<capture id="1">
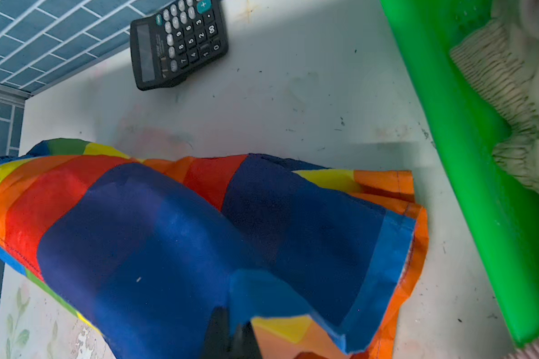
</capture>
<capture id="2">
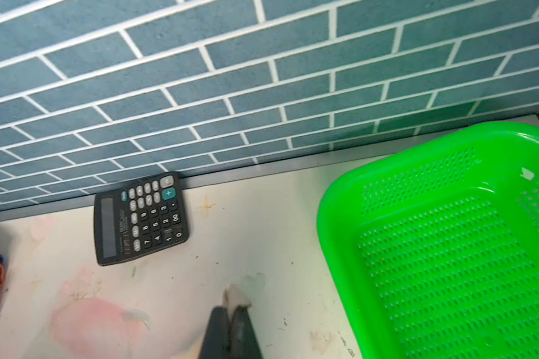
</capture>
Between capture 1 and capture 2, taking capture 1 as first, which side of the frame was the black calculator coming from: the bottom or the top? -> the top
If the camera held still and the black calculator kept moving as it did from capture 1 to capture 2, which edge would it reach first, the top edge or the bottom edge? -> the bottom edge
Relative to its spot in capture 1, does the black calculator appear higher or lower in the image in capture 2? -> lower
